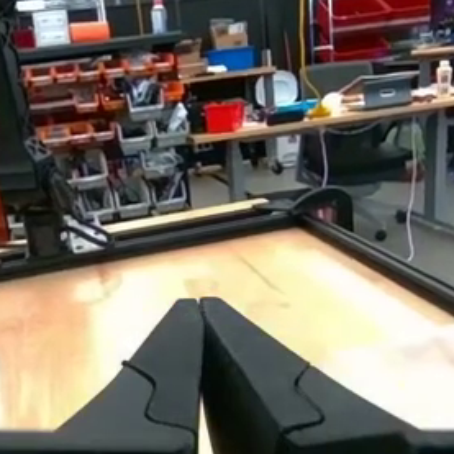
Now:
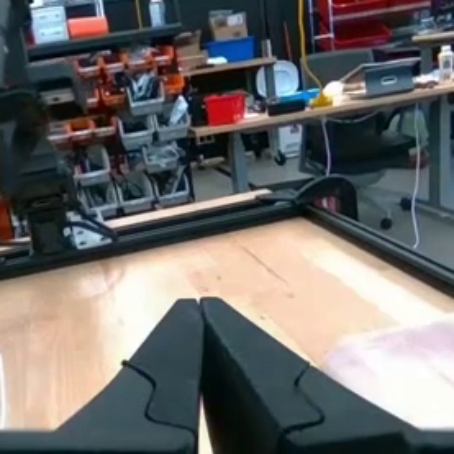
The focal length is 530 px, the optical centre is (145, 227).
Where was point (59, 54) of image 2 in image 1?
[60, 58]
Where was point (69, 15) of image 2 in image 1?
[71, 19]
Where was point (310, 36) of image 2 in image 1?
[310, 47]
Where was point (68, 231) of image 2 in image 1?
[64, 235]
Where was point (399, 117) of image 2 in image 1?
[396, 129]
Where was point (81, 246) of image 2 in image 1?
[77, 250]
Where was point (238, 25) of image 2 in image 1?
[239, 34]
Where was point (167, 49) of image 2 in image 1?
[168, 56]
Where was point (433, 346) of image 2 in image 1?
[426, 360]
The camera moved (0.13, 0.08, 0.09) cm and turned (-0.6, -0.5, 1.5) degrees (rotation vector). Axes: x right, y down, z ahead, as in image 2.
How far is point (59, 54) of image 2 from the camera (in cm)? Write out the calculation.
Match in image 1: (60, 58)
Lens distortion: small
Corrected for the turn = (60, 58) rotated by (0.6, 0.5, -1.5) degrees = (60, 54)
Disparity in x = 60 − 59 = 1 px, too small to triangulate
Depth ≈ 213.7 cm
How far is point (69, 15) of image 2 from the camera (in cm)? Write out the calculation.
Match in image 1: (71, 19)
Lens distortion: small
Corrected for the turn = (71, 19) rotated by (0.6, 0.5, -1.5) degrees = (70, 15)
Disparity in x = 70 − 69 = 1 px, too small to triangulate
Depth ≈ 213.9 cm
